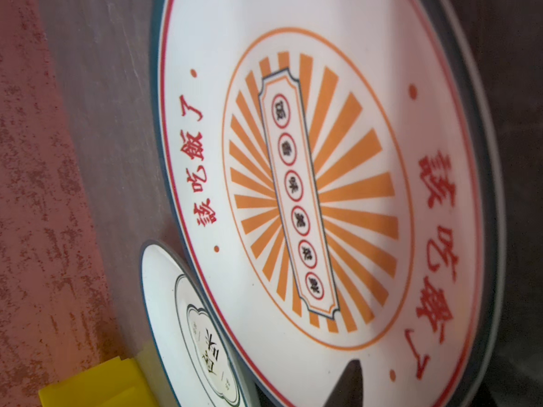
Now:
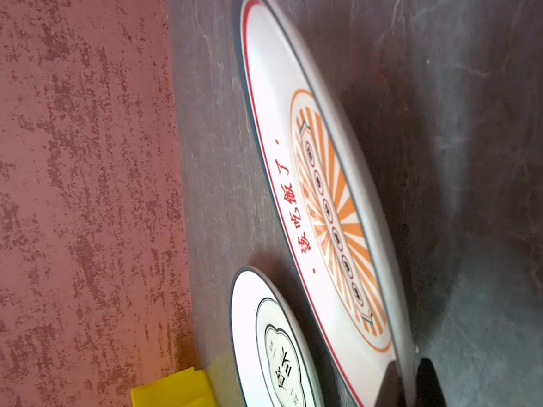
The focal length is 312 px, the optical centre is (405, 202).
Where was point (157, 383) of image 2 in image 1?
[74, 379]
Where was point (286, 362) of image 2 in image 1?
[212, 345]
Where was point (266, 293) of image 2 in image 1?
[180, 270]
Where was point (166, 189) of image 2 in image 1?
[55, 155]
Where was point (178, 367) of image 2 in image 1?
[102, 357]
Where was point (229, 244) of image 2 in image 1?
[137, 218]
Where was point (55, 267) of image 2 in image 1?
out of view
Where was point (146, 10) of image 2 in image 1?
out of view
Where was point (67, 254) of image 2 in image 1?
out of view
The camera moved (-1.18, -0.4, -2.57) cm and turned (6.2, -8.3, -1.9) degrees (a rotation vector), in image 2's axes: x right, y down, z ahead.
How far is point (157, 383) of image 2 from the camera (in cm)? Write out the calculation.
Match in image 1: (74, 379)
Lens distortion: small, but non-square pixels can throw off triangulation
Depth by eye ~ 50.6 cm
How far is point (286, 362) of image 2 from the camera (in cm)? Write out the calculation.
Match in image 1: (212, 345)
Lens distortion: small, but non-square pixels can throw off triangulation
Depth by eye ~ 25.3 cm
